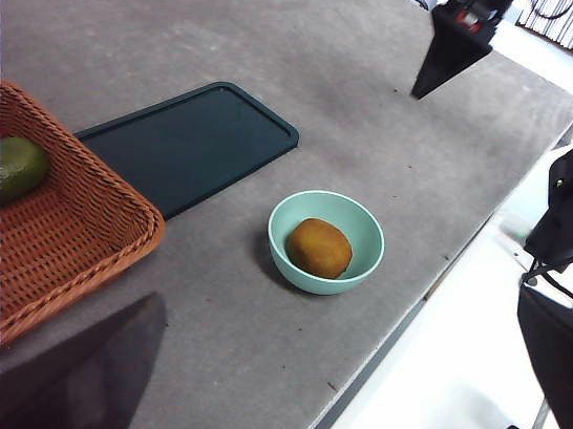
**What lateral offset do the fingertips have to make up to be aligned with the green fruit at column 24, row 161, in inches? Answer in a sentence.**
The lateral move that lines the hand up with the green fruit at column 24, row 161 is 11.8 in to the left.

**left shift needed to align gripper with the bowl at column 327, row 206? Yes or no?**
yes

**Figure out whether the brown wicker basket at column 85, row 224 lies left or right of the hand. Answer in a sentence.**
Relative to my fingers, the brown wicker basket at column 85, row 224 is on my left.

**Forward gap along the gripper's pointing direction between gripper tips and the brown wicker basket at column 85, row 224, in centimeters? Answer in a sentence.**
Only counting the approach direction, the brown wicker basket at column 85, row 224 is forward of the fingertip plane by 32.2 cm.

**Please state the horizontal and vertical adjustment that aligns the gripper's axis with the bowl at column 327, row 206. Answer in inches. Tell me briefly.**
Shift 0.7 in to the left and 5.3 in down.

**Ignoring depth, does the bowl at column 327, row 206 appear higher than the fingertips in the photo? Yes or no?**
Yes.

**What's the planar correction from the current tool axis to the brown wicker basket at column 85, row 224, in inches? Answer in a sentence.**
Move the gripper 10.0 in to the left and 5.0 in down.

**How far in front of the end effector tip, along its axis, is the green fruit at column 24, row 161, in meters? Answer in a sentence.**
The along-axis distance from the fingertips to the green fruit at column 24, row 161 works out to 0.325 m.

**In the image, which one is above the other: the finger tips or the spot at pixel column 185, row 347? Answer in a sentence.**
In the image, the finger tips are above the spot at pixel column 185, row 347.

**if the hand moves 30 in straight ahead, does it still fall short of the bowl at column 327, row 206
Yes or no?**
no

